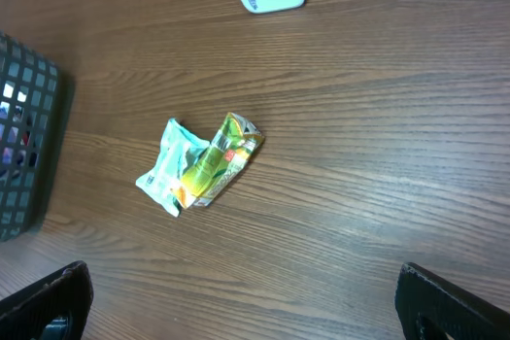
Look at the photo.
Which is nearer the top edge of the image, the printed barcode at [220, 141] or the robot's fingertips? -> The printed barcode at [220, 141]
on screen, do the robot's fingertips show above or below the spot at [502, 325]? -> Above
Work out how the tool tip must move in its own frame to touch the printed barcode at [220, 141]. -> Left: 28 mm, down: 64 mm and forward: 288 mm
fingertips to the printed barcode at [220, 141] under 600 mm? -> Yes
